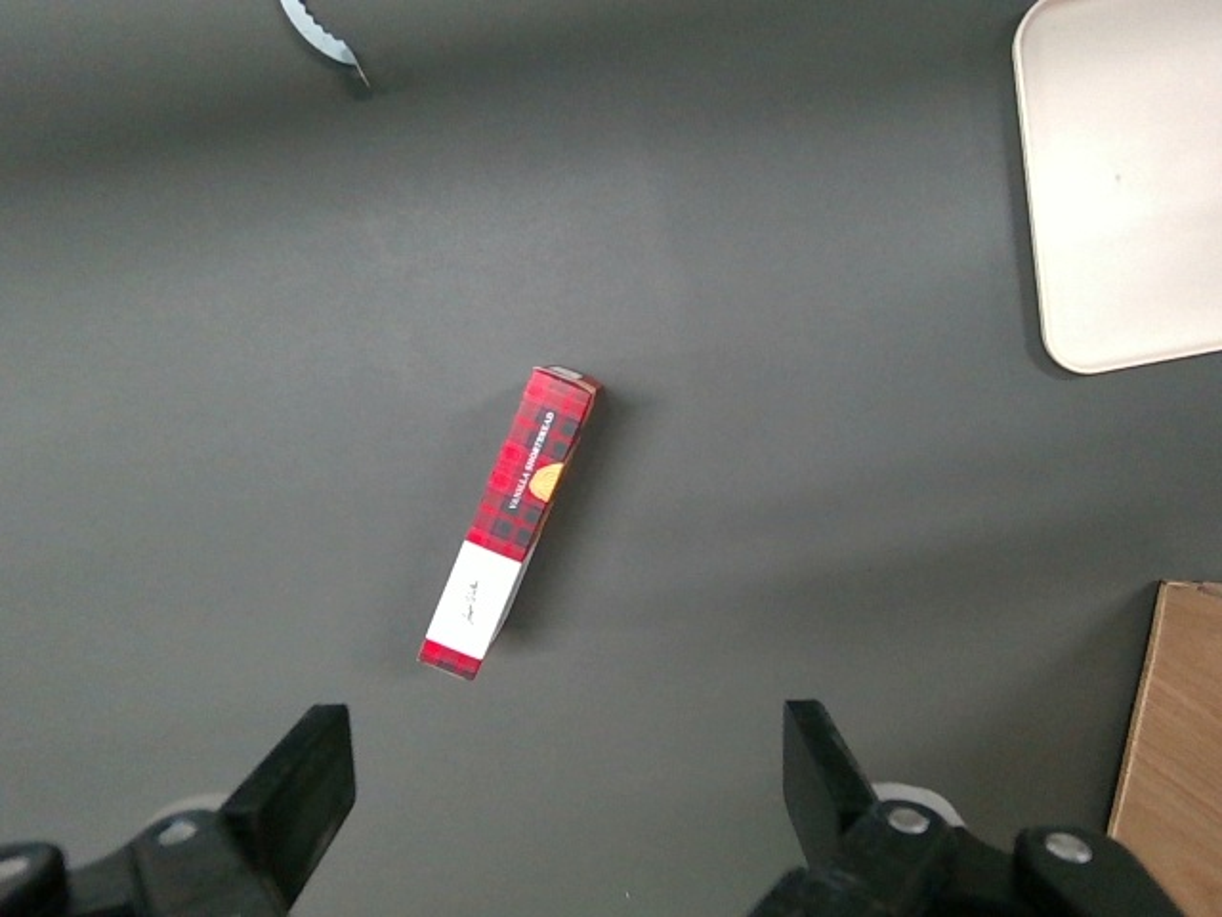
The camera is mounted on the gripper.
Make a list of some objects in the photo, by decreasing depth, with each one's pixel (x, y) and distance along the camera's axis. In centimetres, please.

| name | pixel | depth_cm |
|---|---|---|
| white plastic tray | [1119, 102] | 50.9 |
| red plaid box | [495, 553] | 47.9 |

